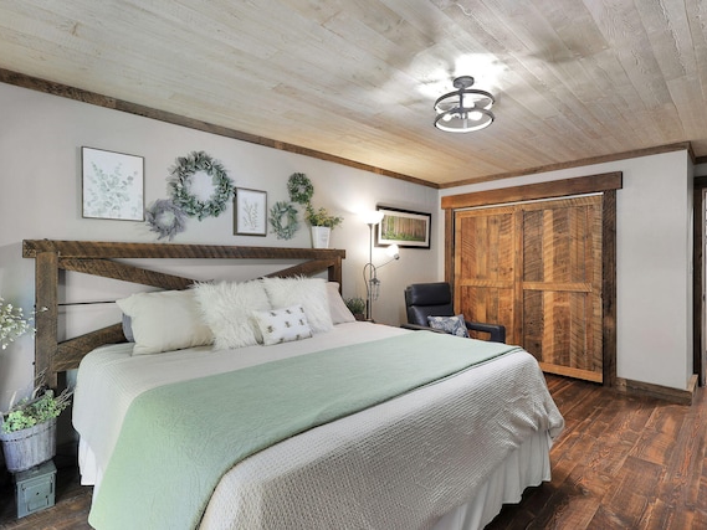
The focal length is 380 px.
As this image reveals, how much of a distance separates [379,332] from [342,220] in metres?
1.52

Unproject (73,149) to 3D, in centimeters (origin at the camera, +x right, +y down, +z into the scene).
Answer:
(-178, -74, 245)

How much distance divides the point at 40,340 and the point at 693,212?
220 inches

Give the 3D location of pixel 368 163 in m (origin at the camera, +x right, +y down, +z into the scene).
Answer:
(0.17, -1.12, 4.14)

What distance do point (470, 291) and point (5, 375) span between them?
176 inches

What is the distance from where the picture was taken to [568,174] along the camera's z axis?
4.01 meters

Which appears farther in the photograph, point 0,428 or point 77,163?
point 77,163

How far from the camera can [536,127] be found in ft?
9.67

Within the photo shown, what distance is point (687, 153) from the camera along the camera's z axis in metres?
3.31

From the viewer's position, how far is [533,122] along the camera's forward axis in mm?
2847

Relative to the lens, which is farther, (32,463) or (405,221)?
(405,221)

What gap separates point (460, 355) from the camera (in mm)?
2153

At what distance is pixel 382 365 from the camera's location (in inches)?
77.8

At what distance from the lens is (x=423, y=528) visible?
134 centimetres

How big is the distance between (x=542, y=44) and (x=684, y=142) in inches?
95.9

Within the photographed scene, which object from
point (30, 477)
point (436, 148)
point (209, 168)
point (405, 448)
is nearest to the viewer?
point (405, 448)

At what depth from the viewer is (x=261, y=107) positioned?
2.69 m

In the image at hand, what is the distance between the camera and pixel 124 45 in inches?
76.0

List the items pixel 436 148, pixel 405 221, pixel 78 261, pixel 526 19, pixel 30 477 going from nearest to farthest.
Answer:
pixel 526 19 → pixel 30 477 → pixel 78 261 → pixel 436 148 → pixel 405 221

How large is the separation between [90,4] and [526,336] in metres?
4.58

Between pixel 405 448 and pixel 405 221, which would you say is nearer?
pixel 405 448

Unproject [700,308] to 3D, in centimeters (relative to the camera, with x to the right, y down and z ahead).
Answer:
(353, 44, 372)

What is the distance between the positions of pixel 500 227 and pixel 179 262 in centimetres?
359
